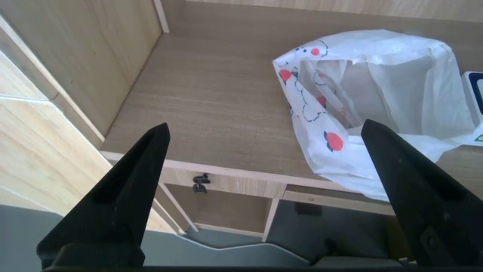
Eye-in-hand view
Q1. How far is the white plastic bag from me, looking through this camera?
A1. 45.3 cm

